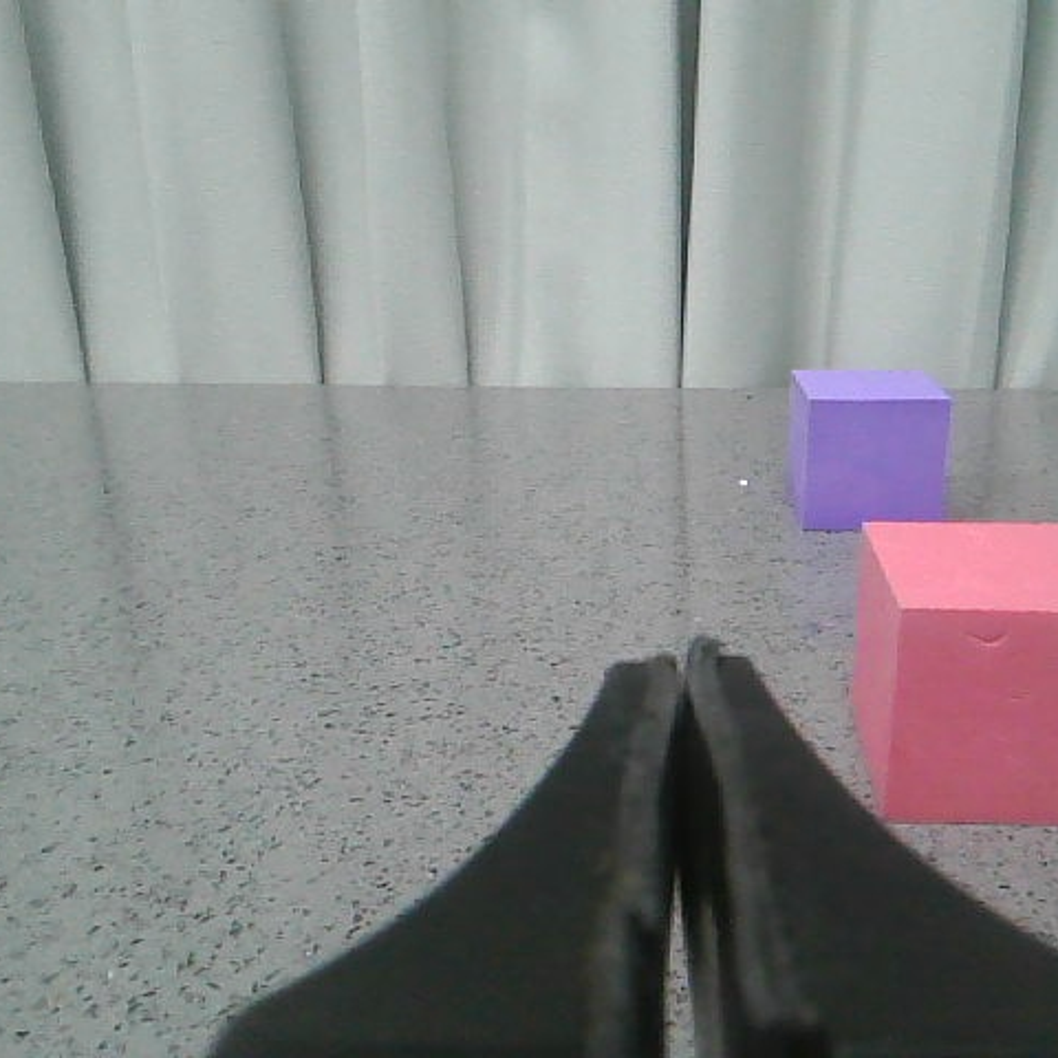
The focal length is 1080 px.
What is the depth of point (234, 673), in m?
0.348
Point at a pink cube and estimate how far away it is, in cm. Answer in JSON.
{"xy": [1001, 640], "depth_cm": 25.9}
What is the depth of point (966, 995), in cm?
6.1
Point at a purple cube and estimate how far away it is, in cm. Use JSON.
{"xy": [869, 430], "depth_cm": 45.6}
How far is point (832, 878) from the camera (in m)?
0.074
